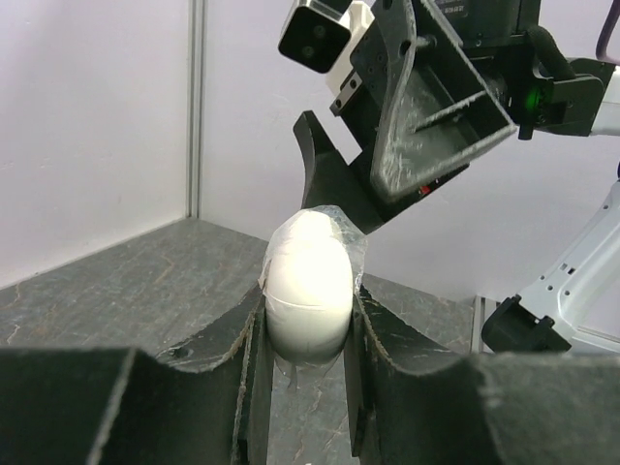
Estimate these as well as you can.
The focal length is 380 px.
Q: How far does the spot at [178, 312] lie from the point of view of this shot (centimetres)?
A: The z-distance from the camera to the spot at [178, 312] is 60.8 centimetres.
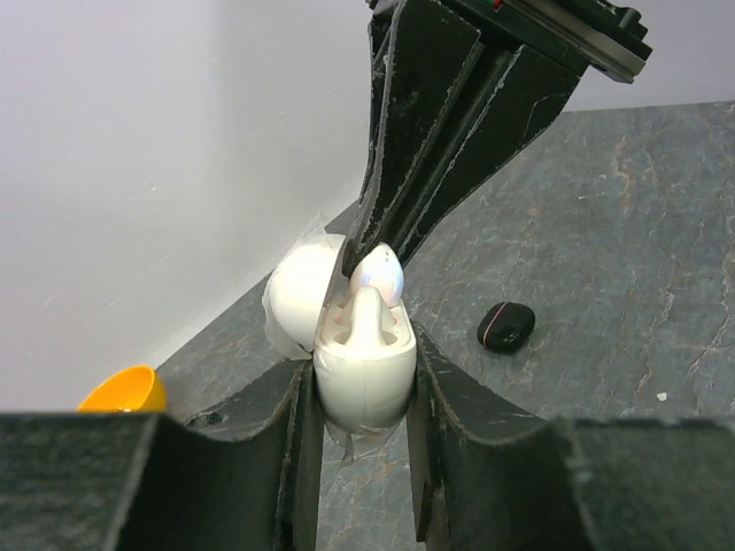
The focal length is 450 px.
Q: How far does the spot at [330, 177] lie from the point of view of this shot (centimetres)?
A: The z-distance from the camera to the spot at [330, 177] is 79.4 centimetres.
